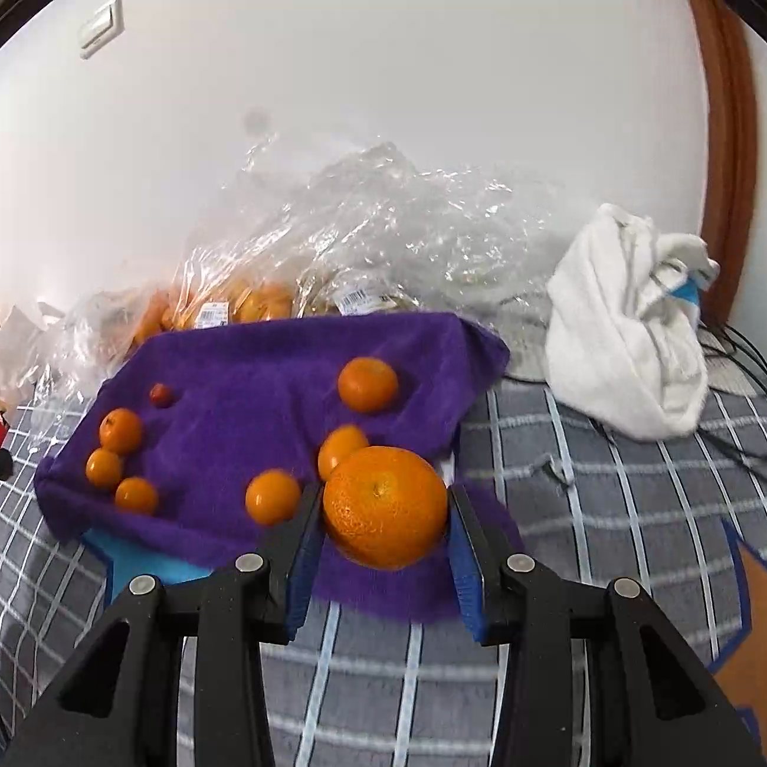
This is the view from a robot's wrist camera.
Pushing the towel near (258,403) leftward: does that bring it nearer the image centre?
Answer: No
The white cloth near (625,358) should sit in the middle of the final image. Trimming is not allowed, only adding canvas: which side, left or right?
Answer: Right
